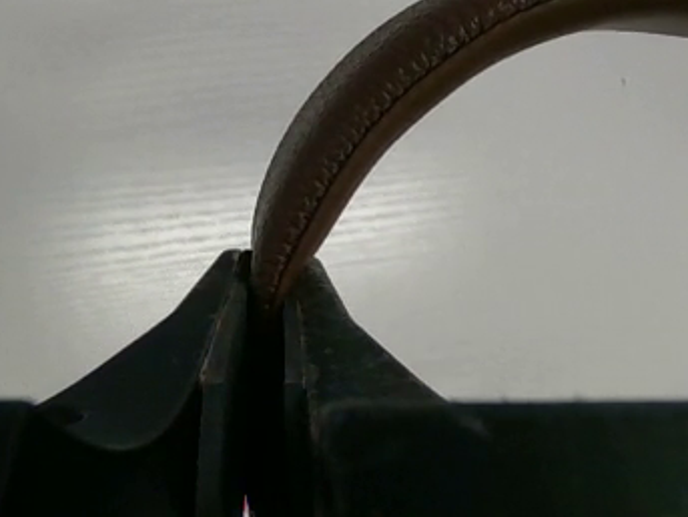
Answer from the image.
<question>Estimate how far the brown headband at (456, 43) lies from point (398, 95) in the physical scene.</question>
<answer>The distance is about 1.2cm.</answer>
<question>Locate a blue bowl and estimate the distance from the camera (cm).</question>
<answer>This image doesn't seem to have a blue bowl in it.</answer>
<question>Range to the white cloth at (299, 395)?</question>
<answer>I don't see any white cloth in this image.</answer>
